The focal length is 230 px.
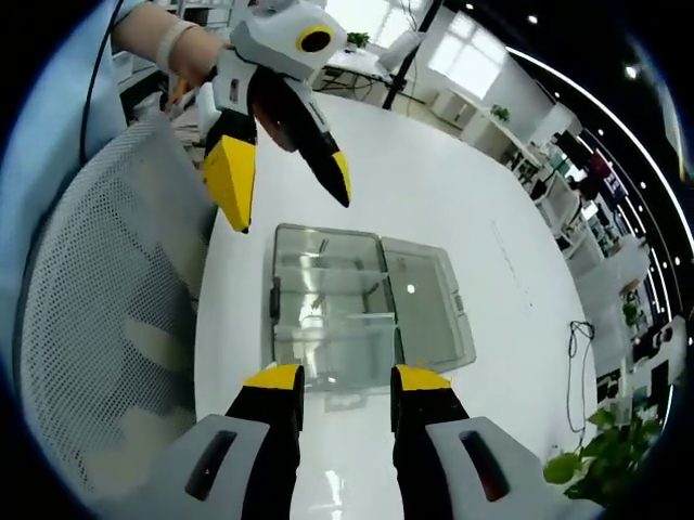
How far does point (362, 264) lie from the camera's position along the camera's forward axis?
281 mm

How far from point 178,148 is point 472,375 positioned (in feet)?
1.51

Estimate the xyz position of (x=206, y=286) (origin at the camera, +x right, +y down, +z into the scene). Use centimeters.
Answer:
(-15.1, 2.3, 21.1)

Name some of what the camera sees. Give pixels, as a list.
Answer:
- box (284, 326)
- grey mesh chair (120, 326)

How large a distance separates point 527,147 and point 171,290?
435.8cm

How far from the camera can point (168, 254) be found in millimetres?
200

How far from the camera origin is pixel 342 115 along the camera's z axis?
51.9 cm

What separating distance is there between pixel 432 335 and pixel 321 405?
143 mm

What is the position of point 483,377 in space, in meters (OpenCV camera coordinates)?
(0.195, 0.163, 0.260)

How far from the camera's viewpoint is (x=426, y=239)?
0.36 metres

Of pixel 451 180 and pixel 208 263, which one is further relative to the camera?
pixel 451 180

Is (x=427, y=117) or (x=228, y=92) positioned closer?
(x=228, y=92)

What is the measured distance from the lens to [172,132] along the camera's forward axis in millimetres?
156

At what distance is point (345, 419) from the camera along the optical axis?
19.0cm

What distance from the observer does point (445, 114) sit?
3493 mm

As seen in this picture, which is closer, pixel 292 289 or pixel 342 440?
pixel 342 440

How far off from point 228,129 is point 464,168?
715 mm

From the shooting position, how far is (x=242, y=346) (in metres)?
0.20
